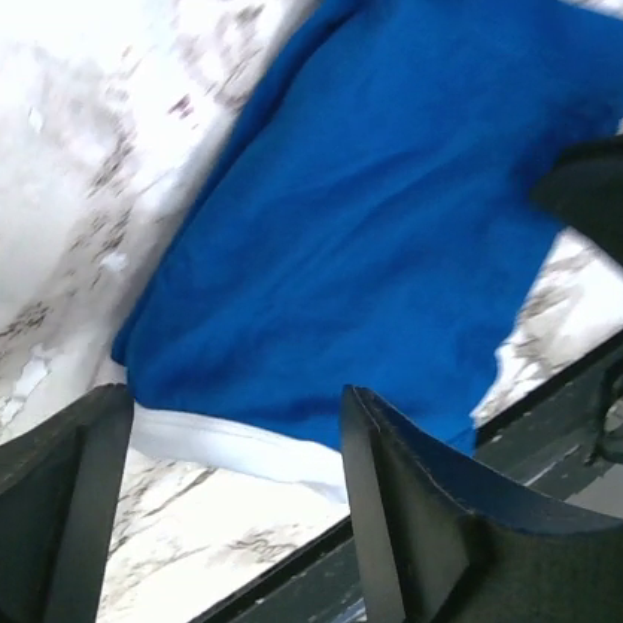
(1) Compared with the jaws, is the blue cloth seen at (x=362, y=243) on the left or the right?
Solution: Right.
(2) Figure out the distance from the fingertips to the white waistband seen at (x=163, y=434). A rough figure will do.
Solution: Roughly 47mm.
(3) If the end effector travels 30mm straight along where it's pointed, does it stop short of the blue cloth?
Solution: Yes.
